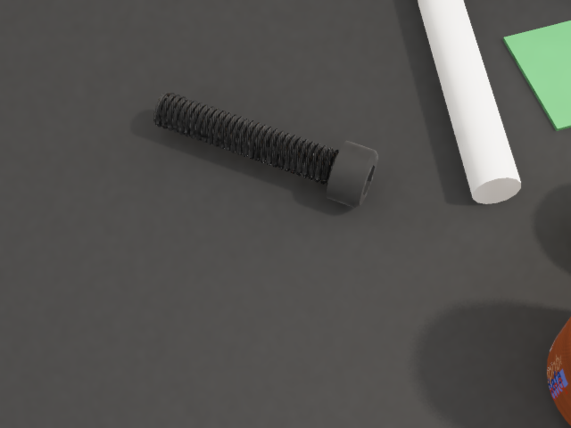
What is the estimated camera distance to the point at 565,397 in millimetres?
373

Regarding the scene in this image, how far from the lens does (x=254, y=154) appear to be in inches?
17.33

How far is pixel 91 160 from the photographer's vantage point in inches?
18.10

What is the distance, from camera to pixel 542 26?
0.508 m

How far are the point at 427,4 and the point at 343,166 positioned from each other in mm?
129

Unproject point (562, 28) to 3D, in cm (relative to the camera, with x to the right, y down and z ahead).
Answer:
(16.3, -10.9, 50.4)

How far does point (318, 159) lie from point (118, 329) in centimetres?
12.9

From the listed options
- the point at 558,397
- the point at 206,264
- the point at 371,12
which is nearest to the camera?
the point at 558,397

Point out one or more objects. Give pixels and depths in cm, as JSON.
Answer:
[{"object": "bolt", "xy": [273, 147], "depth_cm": 43.7}]

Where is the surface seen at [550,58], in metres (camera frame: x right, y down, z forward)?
(0.152, -0.089, 0.492)

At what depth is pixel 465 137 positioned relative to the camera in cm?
44.3

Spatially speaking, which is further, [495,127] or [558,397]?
[495,127]

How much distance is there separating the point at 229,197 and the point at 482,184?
0.423ft

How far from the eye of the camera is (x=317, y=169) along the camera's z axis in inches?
17.04

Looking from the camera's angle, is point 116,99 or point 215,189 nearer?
point 215,189

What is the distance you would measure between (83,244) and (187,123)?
0.082m

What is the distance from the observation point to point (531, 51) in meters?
0.495

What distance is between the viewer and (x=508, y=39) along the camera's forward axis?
50.0 centimetres
